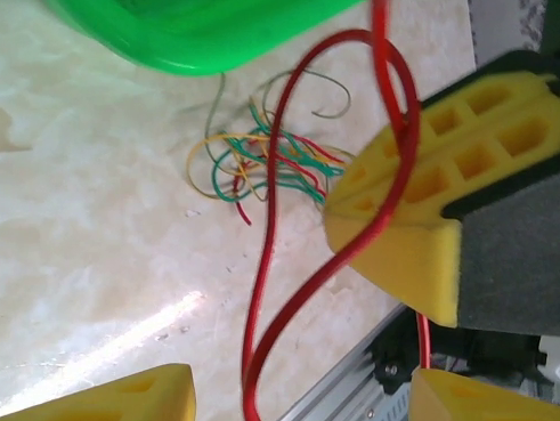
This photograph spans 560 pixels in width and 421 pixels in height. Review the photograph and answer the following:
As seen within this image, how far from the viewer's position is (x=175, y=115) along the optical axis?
11.98 inches

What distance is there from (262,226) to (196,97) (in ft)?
0.36

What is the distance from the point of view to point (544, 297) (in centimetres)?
10.1

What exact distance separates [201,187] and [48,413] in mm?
254

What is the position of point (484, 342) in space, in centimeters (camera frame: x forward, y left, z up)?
(43.0, -20.2, -13.1)

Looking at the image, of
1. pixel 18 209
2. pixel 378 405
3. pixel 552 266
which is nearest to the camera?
pixel 552 266

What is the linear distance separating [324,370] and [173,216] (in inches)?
8.38

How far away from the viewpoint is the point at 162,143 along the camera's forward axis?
0.30 metres

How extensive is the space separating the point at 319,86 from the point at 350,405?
1.021 ft

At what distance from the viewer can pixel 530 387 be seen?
1.298ft

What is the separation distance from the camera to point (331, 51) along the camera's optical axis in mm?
406

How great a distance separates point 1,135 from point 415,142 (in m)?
0.22

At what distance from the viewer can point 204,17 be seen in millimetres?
297

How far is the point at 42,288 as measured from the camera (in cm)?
25.2

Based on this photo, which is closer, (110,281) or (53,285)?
(53,285)

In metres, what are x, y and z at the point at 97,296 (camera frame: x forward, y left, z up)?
(0.272, 0.110, -0.052)

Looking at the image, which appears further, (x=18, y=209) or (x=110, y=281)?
(x=110, y=281)

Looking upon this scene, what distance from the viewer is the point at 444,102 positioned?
118 millimetres

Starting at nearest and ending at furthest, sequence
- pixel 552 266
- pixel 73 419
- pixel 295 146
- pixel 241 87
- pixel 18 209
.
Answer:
pixel 73 419, pixel 552 266, pixel 18 209, pixel 241 87, pixel 295 146

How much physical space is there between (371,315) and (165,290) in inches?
9.43

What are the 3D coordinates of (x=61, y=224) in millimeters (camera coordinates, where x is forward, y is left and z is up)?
(257, 123, -8)

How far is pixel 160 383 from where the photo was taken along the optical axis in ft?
0.27

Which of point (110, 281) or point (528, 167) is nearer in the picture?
point (528, 167)
